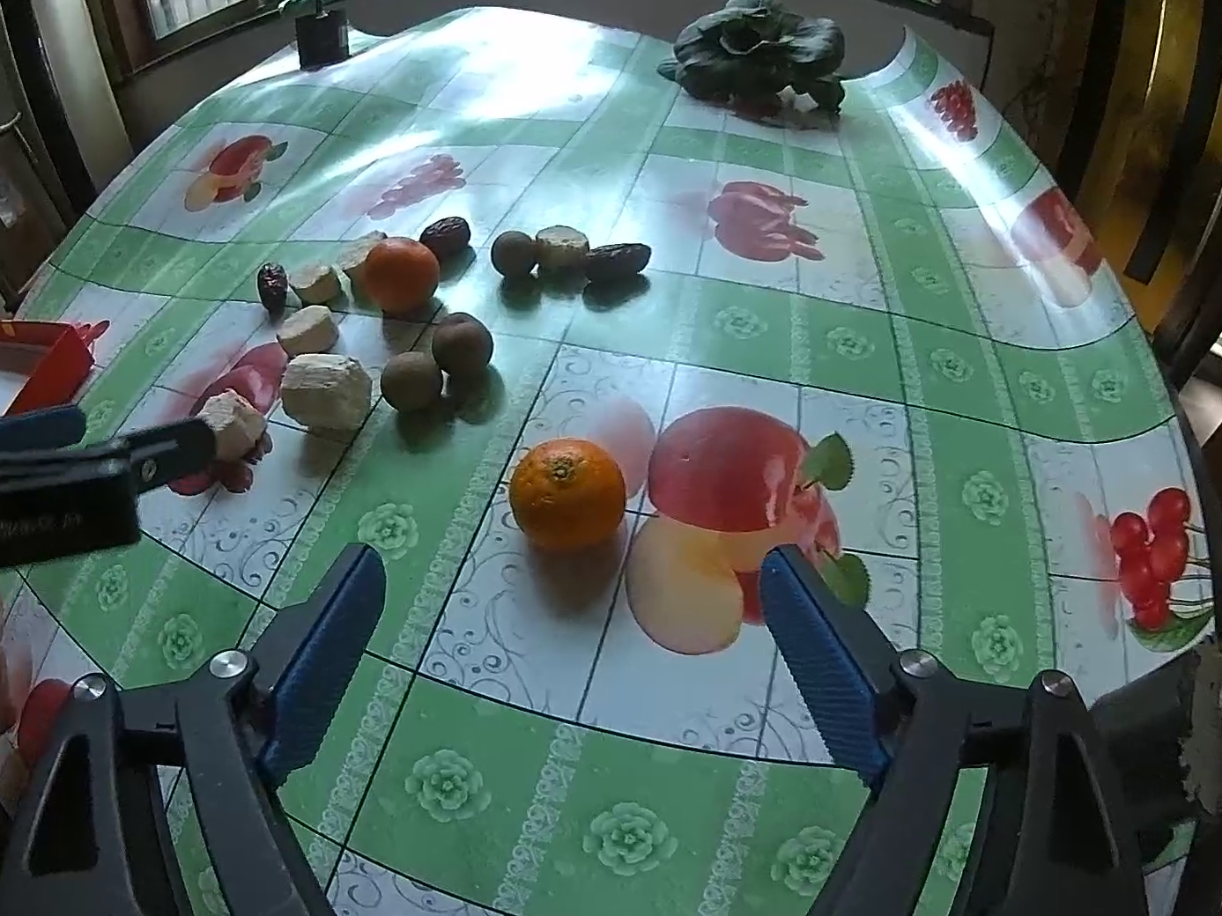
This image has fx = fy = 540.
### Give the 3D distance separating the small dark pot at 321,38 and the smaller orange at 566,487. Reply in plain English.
Between the small dark pot at 321,38 and the smaller orange at 566,487, the distance is 0.569 meters.

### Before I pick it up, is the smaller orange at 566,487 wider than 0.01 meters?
yes

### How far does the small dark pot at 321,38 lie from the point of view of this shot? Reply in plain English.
From the viewpoint of this photo, the small dark pot at 321,38 is 0.437 meters away.

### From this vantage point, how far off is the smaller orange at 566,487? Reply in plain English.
Seen from the camera, the smaller orange at 566,487 lies at a depth of 0.146 meters.

